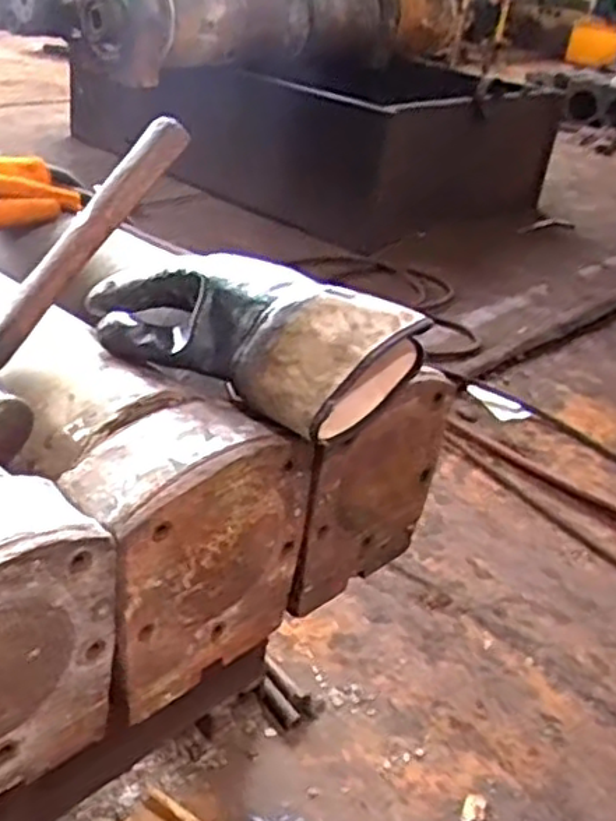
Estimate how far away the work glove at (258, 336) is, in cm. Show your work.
Opposite edges: (96, 283), (401, 384)
Real size: about 22.9 cm
Apparent size = sqrt((401 - 96)^2 + (384 - 283)^2) = 321 px
Focal length: about 840 px
Depth = focal length * real size / apparent size = 840 * 22.9 / 321 = 59.9 cm
